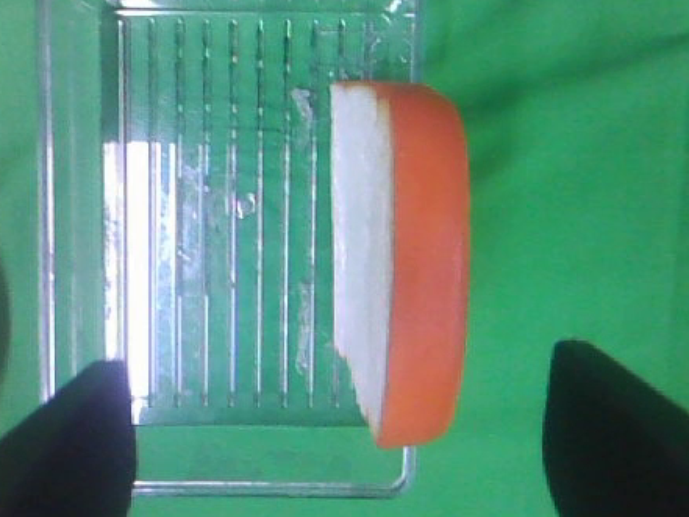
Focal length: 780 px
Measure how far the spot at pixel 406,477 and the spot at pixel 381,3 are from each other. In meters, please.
They're about 0.194 meters apart.
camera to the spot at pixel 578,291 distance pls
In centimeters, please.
I'd say 32.3 centimeters.
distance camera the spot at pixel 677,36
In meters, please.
0.307 meters or so.
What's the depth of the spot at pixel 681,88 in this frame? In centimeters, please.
Roughly 31.0 centimeters from the viewpoint.
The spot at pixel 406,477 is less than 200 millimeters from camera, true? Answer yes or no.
no
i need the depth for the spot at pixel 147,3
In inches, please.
Around 11.9 inches.
